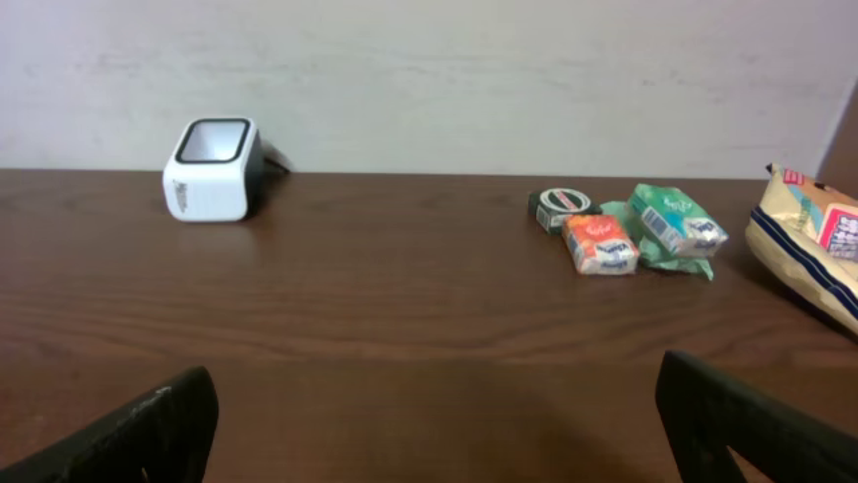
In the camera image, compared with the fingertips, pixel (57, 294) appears higher.
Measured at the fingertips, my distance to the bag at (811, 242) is 41.9 cm.
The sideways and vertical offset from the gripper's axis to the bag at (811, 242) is 32.1 cm right and 8.0 cm down.
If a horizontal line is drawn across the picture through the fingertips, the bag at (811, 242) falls above it.
